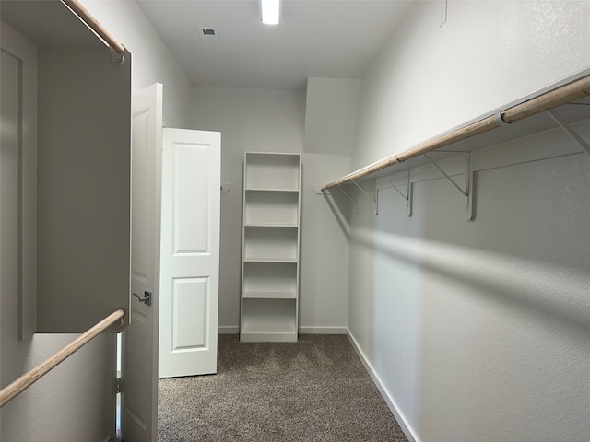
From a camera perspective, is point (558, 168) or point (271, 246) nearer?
point (558, 168)

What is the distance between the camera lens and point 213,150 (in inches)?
112

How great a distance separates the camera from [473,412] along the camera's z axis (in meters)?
1.44

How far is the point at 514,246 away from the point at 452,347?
2.12ft

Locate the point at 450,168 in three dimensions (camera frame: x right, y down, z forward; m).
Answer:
(0.76, -0.25, 1.68)

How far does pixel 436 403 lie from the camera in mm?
1751

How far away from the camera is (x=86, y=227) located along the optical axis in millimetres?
1005

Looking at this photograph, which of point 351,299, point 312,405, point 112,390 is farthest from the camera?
point 351,299

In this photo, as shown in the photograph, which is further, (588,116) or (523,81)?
(523,81)

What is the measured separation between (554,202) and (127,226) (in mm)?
1294

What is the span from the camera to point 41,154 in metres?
0.98

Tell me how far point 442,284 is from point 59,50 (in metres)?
1.78

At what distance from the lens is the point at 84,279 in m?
1.02

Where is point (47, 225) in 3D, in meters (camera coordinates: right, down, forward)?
(-0.72, 0.01, 1.00)

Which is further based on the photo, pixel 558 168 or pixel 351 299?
pixel 351 299

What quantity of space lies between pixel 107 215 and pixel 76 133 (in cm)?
25

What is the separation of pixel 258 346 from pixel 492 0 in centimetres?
323

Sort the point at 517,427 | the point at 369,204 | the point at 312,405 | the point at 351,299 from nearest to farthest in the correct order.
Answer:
the point at 517,427
the point at 312,405
the point at 369,204
the point at 351,299

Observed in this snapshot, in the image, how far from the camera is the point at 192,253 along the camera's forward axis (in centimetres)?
282

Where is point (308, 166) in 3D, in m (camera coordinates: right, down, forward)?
(0.15, -0.62, 3.90)

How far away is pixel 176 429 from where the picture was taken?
2.14 m

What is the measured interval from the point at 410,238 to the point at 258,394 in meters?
1.60

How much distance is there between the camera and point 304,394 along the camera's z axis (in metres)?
2.56
